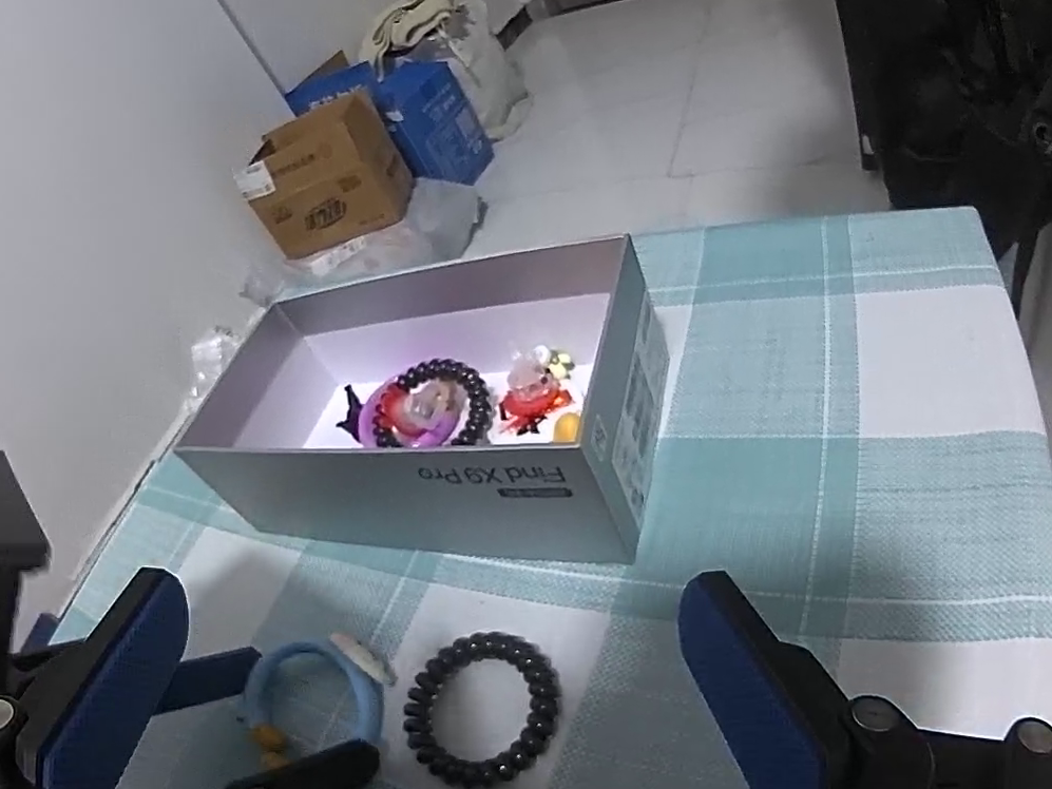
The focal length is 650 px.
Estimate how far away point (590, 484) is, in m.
0.173
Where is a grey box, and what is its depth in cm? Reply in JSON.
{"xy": [515, 483], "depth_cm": 18.4}
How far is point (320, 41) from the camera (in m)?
1.385
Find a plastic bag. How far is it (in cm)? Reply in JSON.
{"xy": [445, 212], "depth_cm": 120.3}
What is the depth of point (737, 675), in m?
0.081
